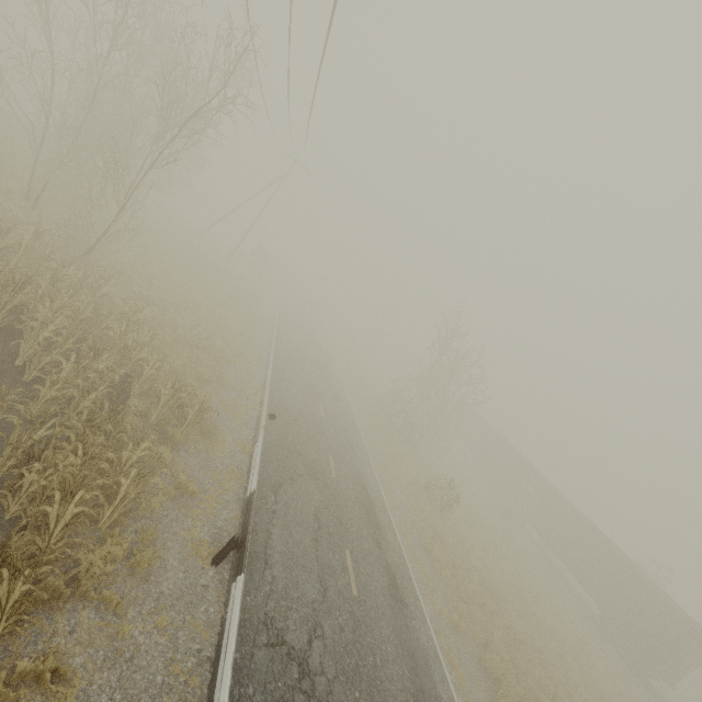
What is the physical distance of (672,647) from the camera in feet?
69.4

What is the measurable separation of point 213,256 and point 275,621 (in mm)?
30607

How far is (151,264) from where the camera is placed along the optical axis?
19.3m

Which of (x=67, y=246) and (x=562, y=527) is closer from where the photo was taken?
(x=67, y=246)

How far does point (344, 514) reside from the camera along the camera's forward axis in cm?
1296

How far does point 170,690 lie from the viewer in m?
5.60

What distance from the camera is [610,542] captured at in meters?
26.9

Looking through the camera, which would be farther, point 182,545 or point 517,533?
point 517,533

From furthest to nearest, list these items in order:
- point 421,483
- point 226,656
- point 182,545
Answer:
point 421,483, point 182,545, point 226,656

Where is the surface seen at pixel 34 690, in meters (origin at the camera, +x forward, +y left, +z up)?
(4.60, 4.15, -4.45)

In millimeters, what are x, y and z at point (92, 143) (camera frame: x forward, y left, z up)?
(12625, 9291, 7476)

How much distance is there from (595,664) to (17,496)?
27808 millimetres

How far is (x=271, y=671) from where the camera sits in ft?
22.0

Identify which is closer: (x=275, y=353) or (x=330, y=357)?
(x=275, y=353)

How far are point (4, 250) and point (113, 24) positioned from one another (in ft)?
29.4

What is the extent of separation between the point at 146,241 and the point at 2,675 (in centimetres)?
2174

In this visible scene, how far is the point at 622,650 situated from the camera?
23031mm

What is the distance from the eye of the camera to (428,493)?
21.1m

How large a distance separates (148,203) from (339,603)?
113 feet

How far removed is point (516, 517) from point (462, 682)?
23.8 m

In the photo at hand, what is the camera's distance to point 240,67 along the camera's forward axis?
1939cm

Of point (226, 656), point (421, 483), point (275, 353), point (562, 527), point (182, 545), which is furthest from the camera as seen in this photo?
point (562, 527)

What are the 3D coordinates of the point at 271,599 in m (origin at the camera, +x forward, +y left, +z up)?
(7.98, 1.81, -5.65)
